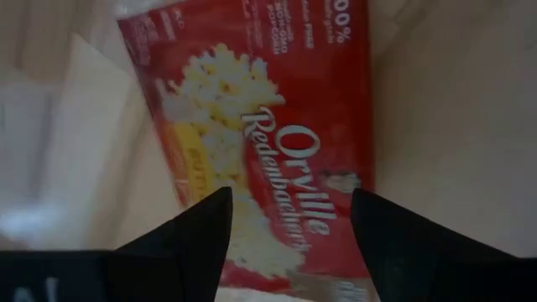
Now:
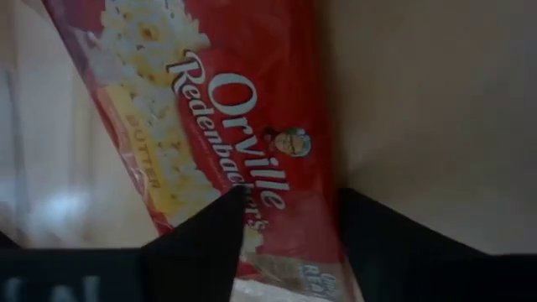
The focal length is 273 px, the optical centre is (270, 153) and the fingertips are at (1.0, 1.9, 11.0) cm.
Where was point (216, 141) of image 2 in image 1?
[275, 175]
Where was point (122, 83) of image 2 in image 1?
[192, 123]
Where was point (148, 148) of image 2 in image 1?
[206, 176]
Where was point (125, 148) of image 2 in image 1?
[181, 175]
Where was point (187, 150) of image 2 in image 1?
[244, 182]
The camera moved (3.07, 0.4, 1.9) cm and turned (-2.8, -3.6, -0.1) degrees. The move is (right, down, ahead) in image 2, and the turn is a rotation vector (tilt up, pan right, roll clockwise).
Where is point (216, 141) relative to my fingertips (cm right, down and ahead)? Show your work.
In image 1: (275, 175)
Lens distortion: small
Without the rotation = (275, 175) rotated by (2.8, 3.6, 0.1) degrees = (292, 162)
Disparity in x = 292 - 216 = 76 px
Pixels from centre = 292 - 270 = 22 px
Depth = (focal length * move right - pixels from centre * move ahead) / disparity = (273 * 3.07 - 22 * 1.9) / 76 = (838.11 - 41.8) / 76 = 796.31 / 76 = 10.5 cm
Right of the camera = (x - centre x) * depth / focal length = (216 - 270) * 10.5 / 273 = -2.1 cm
Down from the camera = (y - centre y) * depth / focal length = (141 - 153) * 10.5 / 273 = -0.5 cm
From the fingertips = (right, down, depth) - fingertips = (-2.1, -0.5, 10.5) - (1.0, 1.9, 11.0) = (-3.1, -2.4, -0.5) cm
Between the fingers? no
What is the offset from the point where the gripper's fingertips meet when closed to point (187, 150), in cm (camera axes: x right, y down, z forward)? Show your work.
In image 1: (244, 182)
Lens distortion: small
Without the rotation = (244, 182) rotated by (2.8, 3.6, 0.1) degrees = (261, 168)
Disparity in x = 261 - 187 = 74 px
Pixels from centre = 261 - 270 = -9 px
Depth = (focal length * move right - pixels from centre * move ahead) / disparity = (273 * 3.07 - (-9) * 1.9) / 74 = (838.11 - (-17.1)) / 74 = 855.21 / 74 = 11.6 cm
Right of the camera = (x - centre x) * depth / focal length = (187 - 270) * 11.6 / 273 = -3.5 cm
Down from the camera = (y - centre y) * depth / focal length = (150 - 153) * 11.6 / 273 = -0.1 cm
From the fingertips = (right, down, depth) - fingertips = (-3.5, -0.1, 11.6) - (1.0, 1.9, 11.0) = (-4.5, -2.0, 0.6) cm
Between the fingers? maybe
